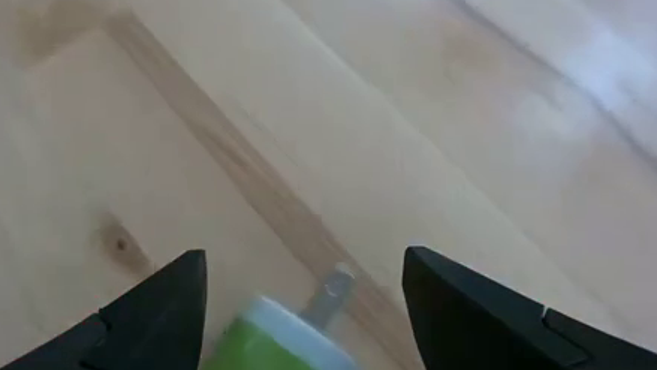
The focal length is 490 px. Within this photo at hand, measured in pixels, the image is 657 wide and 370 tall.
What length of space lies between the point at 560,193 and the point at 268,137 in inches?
3.64

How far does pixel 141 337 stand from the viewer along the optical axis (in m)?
0.065

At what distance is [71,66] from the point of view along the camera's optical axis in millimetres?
148

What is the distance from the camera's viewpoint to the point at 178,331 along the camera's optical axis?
8.0cm

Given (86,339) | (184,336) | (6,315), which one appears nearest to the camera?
(86,339)

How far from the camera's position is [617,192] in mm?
165

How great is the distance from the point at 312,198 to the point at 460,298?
0.224 feet

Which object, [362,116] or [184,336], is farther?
[362,116]

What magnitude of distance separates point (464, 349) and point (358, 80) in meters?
0.103

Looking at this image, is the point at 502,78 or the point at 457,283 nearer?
the point at 457,283

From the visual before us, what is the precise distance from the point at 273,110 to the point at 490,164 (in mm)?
70

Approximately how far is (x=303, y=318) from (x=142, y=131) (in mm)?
73

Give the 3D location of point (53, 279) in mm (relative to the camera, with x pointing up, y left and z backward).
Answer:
(-25, 73, -123)

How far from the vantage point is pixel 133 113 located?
146mm

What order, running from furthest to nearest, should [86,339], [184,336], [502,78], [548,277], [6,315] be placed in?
[502,78]
[548,277]
[6,315]
[184,336]
[86,339]

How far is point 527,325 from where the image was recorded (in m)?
0.073

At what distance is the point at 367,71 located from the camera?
16.7cm

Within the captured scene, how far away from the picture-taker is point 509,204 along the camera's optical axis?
15.6cm

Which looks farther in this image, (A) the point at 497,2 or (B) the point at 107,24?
(A) the point at 497,2

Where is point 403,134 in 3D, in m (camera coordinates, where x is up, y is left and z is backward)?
(0.016, -0.023, -0.159)

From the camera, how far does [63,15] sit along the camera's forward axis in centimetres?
15.5

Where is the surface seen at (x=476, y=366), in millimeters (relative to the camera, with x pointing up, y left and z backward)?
(-29, -23, -80)

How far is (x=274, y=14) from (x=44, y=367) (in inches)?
5.57
